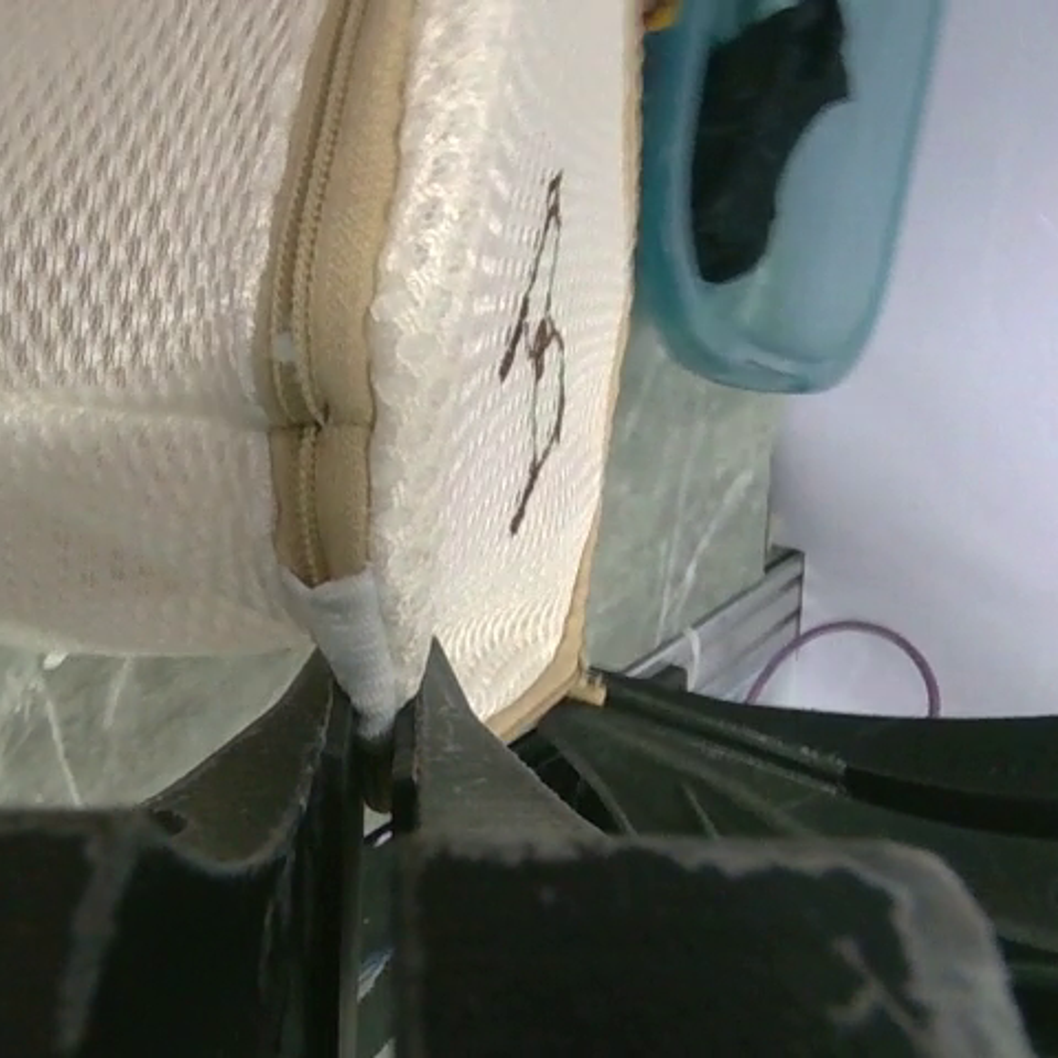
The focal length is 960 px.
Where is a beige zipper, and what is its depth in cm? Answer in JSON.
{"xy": [344, 148], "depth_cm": 9.6}
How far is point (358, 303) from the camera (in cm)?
9.5
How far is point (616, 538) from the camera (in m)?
0.529
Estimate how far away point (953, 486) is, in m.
0.631
